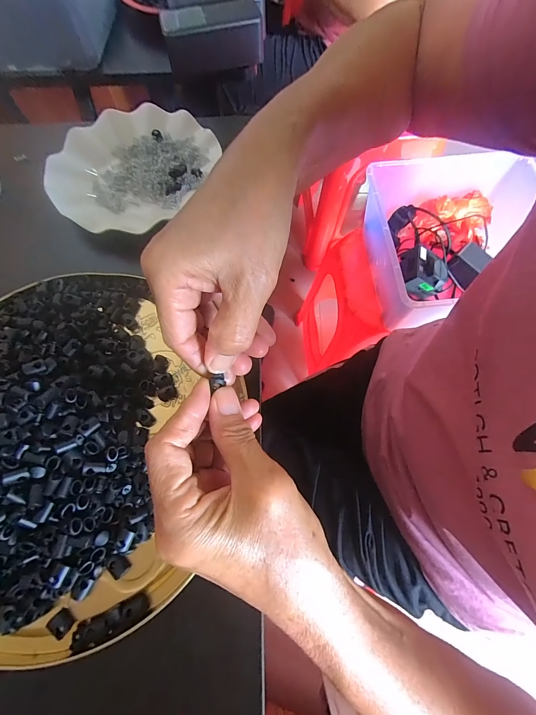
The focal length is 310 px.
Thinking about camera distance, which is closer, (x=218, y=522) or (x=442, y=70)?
(x=218, y=522)

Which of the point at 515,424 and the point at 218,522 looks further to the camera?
the point at 515,424

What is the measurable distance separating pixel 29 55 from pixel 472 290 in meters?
0.655

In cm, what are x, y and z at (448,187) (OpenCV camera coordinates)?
(35.0, -33.0, 59.7)

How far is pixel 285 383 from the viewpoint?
101.9 centimetres

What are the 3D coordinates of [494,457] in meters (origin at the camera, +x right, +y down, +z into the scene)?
(0.141, 0.062, 0.192)

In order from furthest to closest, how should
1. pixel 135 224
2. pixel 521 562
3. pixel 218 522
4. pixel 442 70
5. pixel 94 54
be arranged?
pixel 94 54 → pixel 135 224 → pixel 442 70 → pixel 521 562 → pixel 218 522

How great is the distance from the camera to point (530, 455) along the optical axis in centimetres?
17.3

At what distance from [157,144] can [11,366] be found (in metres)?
0.292

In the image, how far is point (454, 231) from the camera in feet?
2.019

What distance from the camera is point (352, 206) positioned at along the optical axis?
47.72 inches

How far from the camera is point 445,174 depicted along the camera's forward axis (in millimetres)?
578

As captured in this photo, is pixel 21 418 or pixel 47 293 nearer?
pixel 21 418

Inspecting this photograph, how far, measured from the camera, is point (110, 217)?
1.109ft

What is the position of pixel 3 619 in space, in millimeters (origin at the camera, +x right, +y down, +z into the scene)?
(-177, 175, 206)

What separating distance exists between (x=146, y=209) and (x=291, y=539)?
1.151 feet

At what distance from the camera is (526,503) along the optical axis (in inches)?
6.76

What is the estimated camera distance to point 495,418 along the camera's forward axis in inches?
7.58

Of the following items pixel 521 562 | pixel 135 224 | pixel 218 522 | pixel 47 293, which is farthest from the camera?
pixel 135 224

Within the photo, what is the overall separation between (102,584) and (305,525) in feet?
0.585

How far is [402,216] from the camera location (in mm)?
632

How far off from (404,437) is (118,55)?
65.8 centimetres

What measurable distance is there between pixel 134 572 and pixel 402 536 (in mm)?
266
